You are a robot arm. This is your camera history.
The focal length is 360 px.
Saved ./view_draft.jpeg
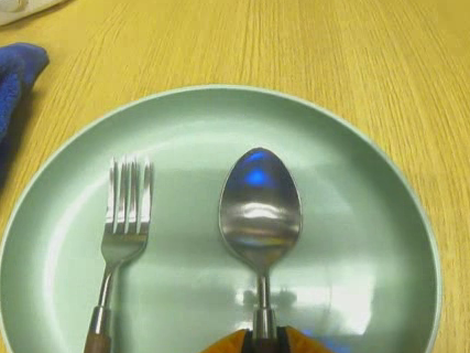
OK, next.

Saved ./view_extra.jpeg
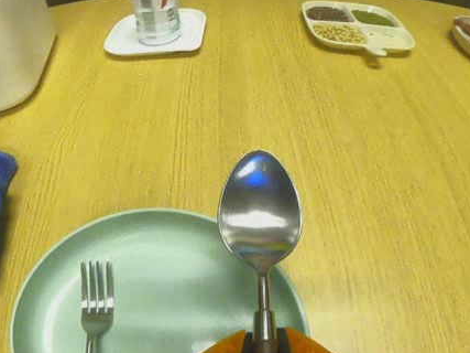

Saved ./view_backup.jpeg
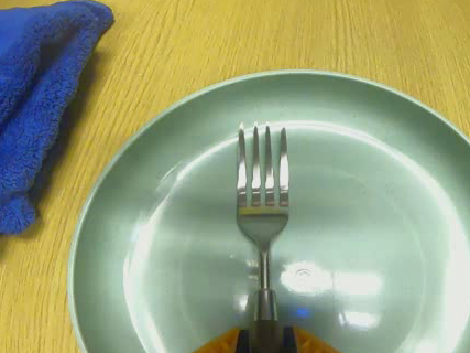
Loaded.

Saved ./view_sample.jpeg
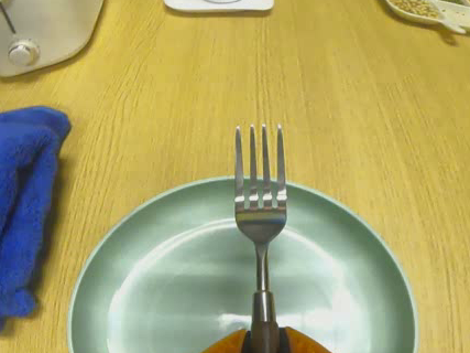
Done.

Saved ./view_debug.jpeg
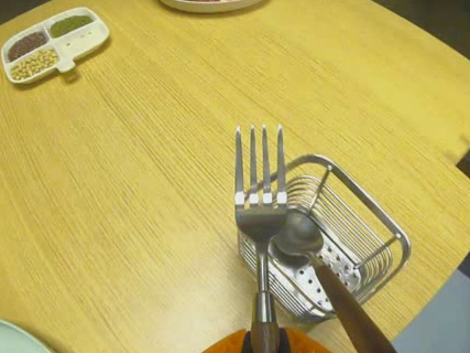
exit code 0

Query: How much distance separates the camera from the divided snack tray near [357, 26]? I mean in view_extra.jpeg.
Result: Somewhere near 471 millimeters.
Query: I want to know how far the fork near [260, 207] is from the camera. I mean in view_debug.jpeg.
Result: Looks like 161 millimeters.
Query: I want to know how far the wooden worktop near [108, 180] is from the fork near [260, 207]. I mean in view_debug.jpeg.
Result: I'd say 228 millimeters.
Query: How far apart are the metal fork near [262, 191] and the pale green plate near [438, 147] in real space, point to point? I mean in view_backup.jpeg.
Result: ~92 millimeters
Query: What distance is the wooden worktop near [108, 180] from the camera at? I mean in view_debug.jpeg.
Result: It's roughly 341 millimeters from the lens.
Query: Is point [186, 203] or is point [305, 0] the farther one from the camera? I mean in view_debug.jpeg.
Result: I'd go with point [305, 0].
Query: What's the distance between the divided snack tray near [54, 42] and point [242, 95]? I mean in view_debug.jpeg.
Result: approx 316 millimeters
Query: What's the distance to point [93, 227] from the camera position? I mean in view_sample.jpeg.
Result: Somewhere near 244 millimeters.
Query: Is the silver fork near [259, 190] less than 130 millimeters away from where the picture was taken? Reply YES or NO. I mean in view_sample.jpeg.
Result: NO
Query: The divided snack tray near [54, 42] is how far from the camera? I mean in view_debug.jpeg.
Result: 453 millimeters.
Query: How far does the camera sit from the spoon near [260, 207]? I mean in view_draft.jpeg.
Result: It's about 160 millimeters away.
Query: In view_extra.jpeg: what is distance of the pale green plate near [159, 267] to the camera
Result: The camera is 247 millimeters from the pale green plate near [159, 267].
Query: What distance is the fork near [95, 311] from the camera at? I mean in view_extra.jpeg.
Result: About 223 millimeters from the camera.
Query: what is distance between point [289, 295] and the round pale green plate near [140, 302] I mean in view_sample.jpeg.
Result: Roughly 93 millimeters.
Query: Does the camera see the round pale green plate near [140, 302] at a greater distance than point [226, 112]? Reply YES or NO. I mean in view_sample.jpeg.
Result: NO
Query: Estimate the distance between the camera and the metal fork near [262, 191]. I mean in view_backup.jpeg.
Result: Depth: 163 millimeters.
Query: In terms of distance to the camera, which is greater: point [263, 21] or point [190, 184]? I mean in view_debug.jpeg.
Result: That would be point [263, 21].
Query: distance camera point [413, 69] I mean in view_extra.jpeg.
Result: The depth is 423 millimeters.
